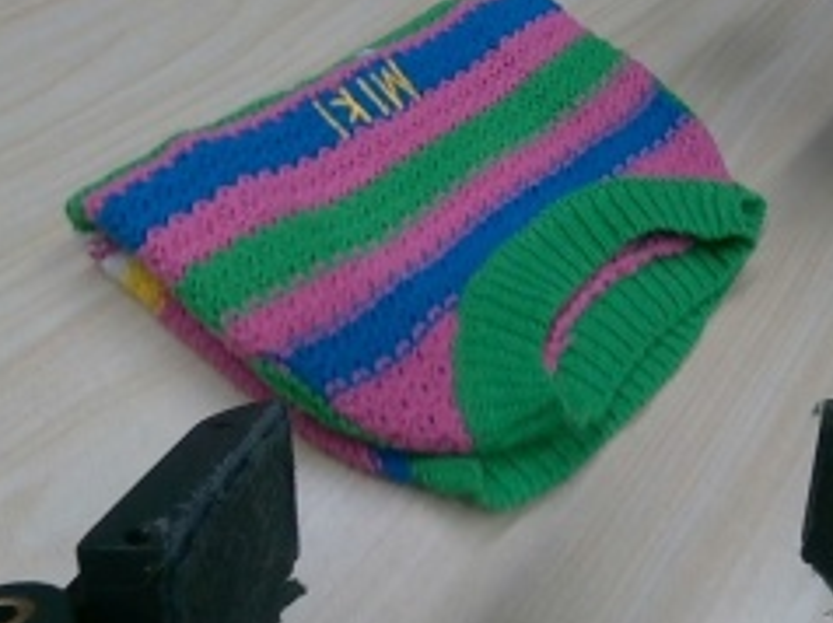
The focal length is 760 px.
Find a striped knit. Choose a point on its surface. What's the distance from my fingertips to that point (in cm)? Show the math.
Where the fingertips would meet: at (551, 449), depth ≈ 11.4 cm
Striped knit: at (439, 243), depth ≈ 20.0 cm
Ahead = object depth − fingertip depth = 20.0 − 11.4 = 8.6 cm
Right of the fingertips ≈ -2.2 cm
Down from the fingertips ≈ -4.9 cm
Distance = √(ahead² + right² + down²) = √(8.6² + (-2.2)² + (-4.9)²) = 10.1 cm
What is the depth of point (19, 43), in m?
0.241
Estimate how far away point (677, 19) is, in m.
0.306
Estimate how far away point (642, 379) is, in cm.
20.0
